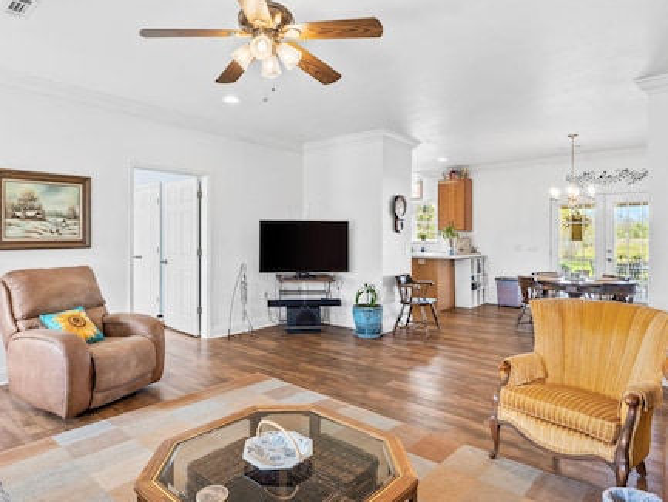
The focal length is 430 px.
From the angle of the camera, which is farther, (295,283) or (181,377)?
(295,283)

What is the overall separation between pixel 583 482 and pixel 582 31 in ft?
9.12

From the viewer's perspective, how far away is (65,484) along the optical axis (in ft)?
7.29

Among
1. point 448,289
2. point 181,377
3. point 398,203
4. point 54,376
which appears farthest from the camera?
point 448,289

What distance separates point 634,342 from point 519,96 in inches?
105

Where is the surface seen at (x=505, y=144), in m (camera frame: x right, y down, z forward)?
(2.52, -1.58, 6.34)

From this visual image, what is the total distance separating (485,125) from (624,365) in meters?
3.58

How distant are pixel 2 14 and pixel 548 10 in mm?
3391

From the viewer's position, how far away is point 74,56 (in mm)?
3181

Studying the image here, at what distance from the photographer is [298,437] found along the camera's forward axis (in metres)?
1.89

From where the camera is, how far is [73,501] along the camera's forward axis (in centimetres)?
209

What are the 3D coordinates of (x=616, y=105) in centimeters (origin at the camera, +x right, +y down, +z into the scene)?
(296, -153, 453)

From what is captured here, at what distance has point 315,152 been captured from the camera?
20.6 ft

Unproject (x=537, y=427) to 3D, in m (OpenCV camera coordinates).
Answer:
(1.11, 0.95, 2.39)

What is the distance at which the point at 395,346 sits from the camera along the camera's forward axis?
16.7 ft

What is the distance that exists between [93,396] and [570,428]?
3051 millimetres

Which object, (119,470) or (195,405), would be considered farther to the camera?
(195,405)

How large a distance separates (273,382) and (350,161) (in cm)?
328

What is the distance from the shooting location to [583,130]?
5.53 metres

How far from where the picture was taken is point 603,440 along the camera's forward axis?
2156mm

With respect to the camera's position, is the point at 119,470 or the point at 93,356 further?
the point at 93,356

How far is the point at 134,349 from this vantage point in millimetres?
3307

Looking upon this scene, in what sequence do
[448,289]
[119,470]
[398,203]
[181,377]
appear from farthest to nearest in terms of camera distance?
[448,289] → [398,203] → [181,377] → [119,470]
